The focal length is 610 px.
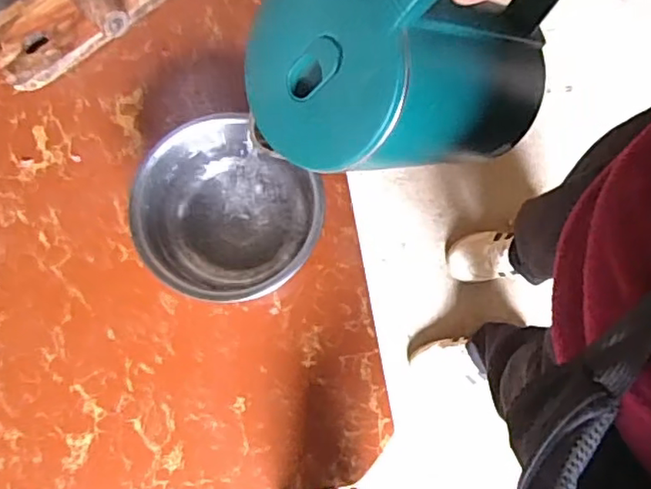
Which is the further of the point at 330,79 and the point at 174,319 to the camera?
the point at 174,319

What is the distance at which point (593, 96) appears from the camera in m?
1.26

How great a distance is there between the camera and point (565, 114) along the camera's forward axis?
1.27 m

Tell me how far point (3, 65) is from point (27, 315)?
0.822 ft

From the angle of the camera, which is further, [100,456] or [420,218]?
[420,218]

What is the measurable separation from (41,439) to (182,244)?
8.52 inches

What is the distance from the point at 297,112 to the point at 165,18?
1.036 feet

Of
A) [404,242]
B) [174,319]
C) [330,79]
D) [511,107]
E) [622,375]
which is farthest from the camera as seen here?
[404,242]

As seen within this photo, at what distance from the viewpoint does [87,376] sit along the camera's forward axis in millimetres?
574

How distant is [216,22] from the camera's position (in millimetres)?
650

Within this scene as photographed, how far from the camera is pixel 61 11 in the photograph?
63.3cm

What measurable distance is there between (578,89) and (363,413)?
99.0cm

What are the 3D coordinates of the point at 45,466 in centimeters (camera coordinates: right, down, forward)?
(-24.8, 19.7, 56.0)

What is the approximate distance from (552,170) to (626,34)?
1.076 feet

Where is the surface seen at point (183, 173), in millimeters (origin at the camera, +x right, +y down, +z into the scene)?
(-133, -67, 587)

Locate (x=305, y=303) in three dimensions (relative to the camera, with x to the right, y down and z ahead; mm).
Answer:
(-18, 55, 573)

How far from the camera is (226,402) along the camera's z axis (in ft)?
1.83

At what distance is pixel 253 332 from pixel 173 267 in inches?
3.77

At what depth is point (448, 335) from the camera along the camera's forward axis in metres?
1.16

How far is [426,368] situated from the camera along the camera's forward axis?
3.742ft

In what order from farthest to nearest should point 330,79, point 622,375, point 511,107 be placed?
point 511,107 > point 330,79 > point 622,375

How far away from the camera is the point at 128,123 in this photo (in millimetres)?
629

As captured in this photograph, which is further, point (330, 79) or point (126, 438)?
point (126, 438)
